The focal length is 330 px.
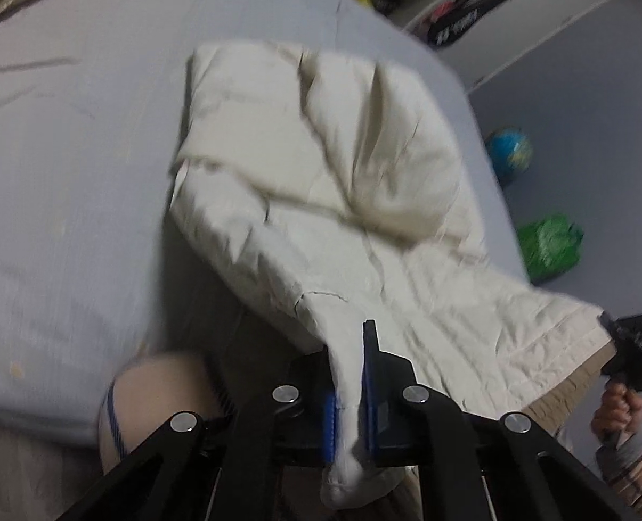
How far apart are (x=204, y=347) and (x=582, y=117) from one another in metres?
2.342

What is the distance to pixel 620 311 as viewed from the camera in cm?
112.0

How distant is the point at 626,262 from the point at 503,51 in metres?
1.844

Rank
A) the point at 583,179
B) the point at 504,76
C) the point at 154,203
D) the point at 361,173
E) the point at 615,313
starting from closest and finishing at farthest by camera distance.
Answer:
1. the point at 154,203
2. the point at 361,173
3. the point at 615,313
4. the point at 583,179
5. the point at 504,76

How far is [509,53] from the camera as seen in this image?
75.06 inches

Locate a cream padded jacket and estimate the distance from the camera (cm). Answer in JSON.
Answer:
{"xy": [351, 199], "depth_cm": 36.3}

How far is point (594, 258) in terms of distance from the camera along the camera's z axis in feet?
4.304

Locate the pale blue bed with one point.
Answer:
(42, 179)

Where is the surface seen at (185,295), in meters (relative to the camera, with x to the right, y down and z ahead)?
(-0.106, 0.027, 0.240)

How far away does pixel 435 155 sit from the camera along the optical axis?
357 millimetres

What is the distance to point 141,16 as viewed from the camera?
0.297 m

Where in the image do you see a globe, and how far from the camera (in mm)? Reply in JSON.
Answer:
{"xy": [509, 151], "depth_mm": 1565}

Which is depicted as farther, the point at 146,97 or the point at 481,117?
the point at 481,117

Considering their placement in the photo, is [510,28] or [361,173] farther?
[510,28]

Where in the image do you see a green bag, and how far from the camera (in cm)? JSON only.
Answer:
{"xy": [549, 242], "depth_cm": 137.8}

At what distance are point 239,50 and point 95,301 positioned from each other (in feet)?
1.014

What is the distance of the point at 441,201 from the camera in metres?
0.380

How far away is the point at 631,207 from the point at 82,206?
207.2cm

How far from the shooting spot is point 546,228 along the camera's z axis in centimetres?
140.3

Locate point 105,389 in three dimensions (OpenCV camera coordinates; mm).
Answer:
(-151, 89, 178)

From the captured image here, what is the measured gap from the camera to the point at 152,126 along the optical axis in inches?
10.61
